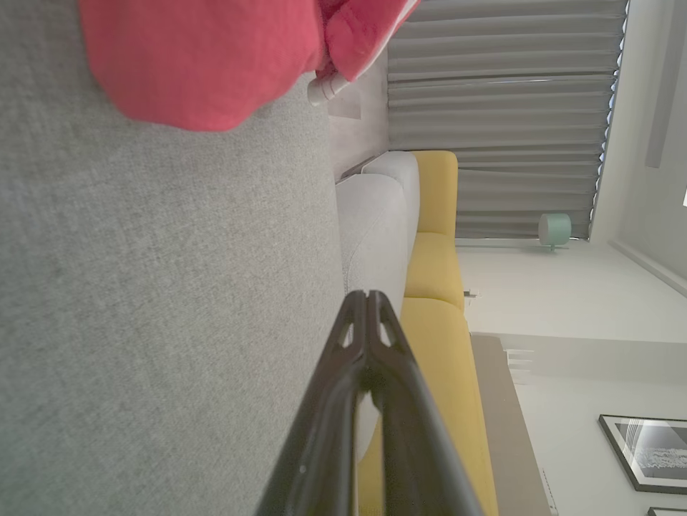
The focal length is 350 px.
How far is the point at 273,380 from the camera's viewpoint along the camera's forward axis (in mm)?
228

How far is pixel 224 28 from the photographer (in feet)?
0.314

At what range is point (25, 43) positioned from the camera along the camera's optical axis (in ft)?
0.321

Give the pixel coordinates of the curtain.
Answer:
[507,144]

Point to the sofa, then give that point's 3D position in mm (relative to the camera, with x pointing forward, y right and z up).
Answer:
(435,272), at (2042, 544, -88)

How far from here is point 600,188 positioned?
3.246 metres

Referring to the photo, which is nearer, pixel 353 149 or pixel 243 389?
pixel 243 389

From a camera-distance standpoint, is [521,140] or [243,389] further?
[521,140]

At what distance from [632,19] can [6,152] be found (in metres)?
4.163

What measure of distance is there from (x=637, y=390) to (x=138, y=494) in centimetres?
250.3

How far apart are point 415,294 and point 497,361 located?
540 millimetres

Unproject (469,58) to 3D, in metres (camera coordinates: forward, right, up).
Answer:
(3.186, 1.156, 1.825)

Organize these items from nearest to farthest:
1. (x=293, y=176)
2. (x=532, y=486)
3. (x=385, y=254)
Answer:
(x=293, y=176), (x=385, y=254), (x=532, y=486)

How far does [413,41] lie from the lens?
323.8cm

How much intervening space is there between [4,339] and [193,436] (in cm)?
9.2

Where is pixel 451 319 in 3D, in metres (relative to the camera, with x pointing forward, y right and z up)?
(1.577, 0.500, -0.283)

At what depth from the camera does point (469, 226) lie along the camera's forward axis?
3710 mm

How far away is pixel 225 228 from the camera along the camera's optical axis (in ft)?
0.599

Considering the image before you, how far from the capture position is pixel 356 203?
1.021m
